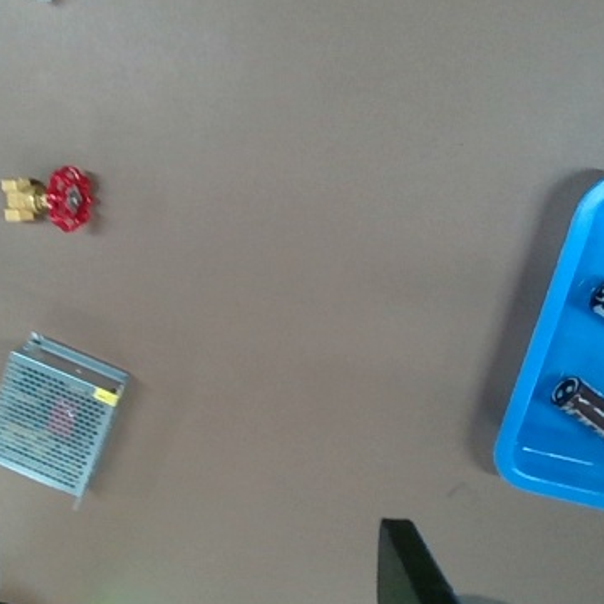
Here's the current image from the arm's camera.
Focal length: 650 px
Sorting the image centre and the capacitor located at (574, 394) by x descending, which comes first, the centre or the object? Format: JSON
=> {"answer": "the object"}
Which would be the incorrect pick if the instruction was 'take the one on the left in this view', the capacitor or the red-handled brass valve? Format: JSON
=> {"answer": "the capacitor"}
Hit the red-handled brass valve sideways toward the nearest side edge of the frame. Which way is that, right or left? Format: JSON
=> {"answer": "left"}
